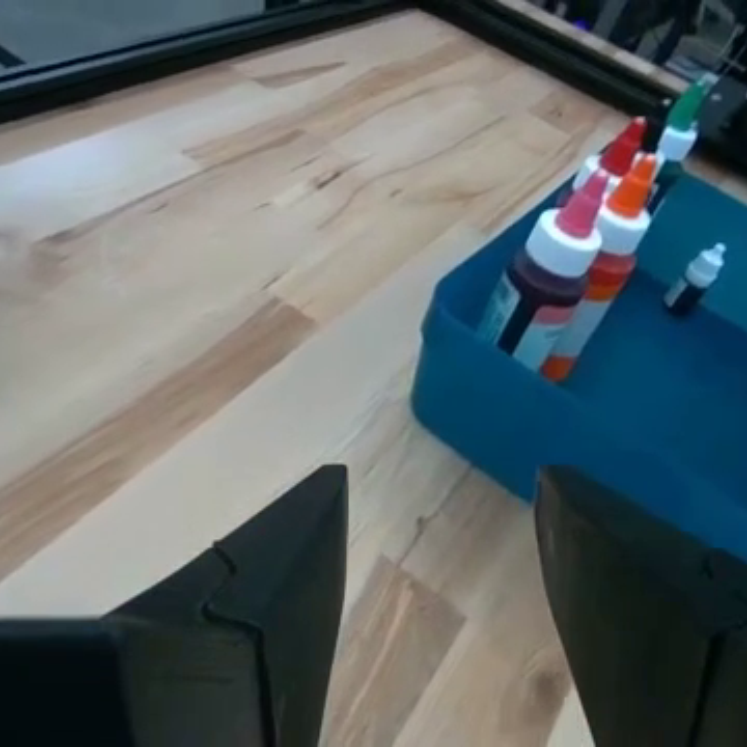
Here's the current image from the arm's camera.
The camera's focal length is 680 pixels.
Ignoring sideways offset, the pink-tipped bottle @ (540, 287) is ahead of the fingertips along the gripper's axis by 17.1 centimeters.
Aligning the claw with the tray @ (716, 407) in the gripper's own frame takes 17.3 centimeters right and 8.7 centimeters down.
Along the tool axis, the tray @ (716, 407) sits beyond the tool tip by 25.0 centimeters.
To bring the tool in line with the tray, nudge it right.
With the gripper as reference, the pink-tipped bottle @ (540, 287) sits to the right.
